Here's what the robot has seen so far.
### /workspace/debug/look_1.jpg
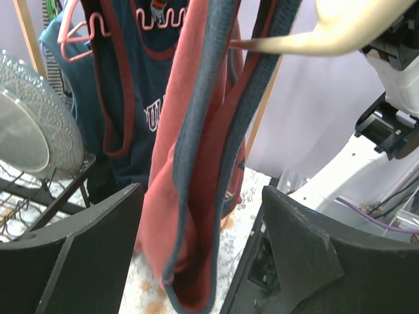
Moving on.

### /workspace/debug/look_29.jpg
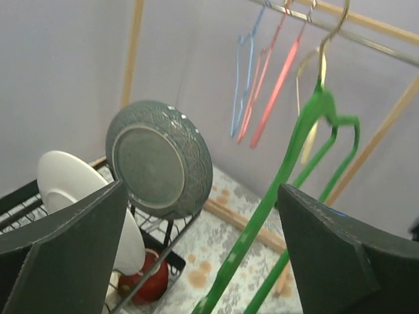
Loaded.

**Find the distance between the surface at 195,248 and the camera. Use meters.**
0.770 m

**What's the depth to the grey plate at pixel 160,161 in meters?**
0.477 m

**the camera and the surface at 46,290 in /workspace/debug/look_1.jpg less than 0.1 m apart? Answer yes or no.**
Yes

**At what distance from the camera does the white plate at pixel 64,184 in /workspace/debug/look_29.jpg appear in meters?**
0.359 m

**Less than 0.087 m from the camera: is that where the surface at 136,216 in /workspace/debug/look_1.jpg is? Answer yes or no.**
No

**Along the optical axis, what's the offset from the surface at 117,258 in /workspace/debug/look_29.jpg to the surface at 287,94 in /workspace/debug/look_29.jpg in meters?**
0.467 m

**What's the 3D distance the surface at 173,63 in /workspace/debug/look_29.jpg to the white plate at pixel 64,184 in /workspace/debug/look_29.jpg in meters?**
0.721 m

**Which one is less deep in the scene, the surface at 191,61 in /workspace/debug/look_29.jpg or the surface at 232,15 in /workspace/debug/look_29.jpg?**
The surface at 232,15 in /workspace/debug/look_29.jpg

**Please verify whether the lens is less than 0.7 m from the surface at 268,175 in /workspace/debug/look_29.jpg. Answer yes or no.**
No

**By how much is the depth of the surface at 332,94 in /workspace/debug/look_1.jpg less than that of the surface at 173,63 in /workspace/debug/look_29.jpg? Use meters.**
0.364 m

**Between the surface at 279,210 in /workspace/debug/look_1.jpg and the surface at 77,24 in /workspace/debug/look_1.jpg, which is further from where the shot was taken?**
The surface at 77,24 in /workspace/debug/look_1.jpg

